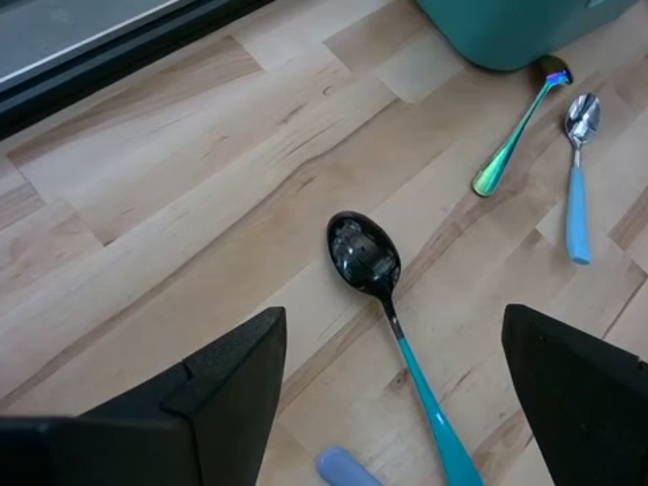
- The iridescent green spoon located at x=558, y=74: which way does the teal-handled spoon located at x=366, y=258 have to move to get there, right or left?
- Right
- the spot where the teal-handled spoon located at x=366, y=258 is: what camera-relative move (left/right, up/down, forward/back) gets the blue handle located at x=575, y=213 there?
- Left: 0.157 meters / down: 0.032 meters / back: 0.049 meters
- The teal-handled spoon located at x=366, y=258 won't move. To reach it, does the iridescent green spoon located at x=558, y=74 go up or down in the image?
- Down
